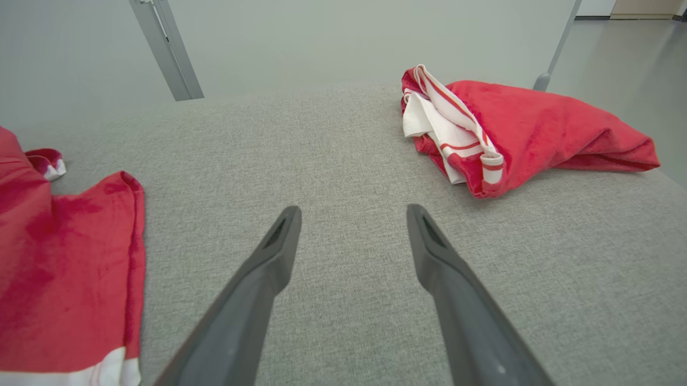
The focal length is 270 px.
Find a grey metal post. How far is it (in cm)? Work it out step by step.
Pixel: (167, 49)
Edge pixels: (153, 54), (183, 41)
Size in the image = sqrt((183 - 153)^2 + (54 - 41)^2) = 33 px
True size ≈ 7.6 cm
Distance = focal length * true size / size in the image = 270 * 7.6 / 33 = 62.2 cm
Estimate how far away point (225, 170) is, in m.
0.230
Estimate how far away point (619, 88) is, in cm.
166.6
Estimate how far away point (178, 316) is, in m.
0.145
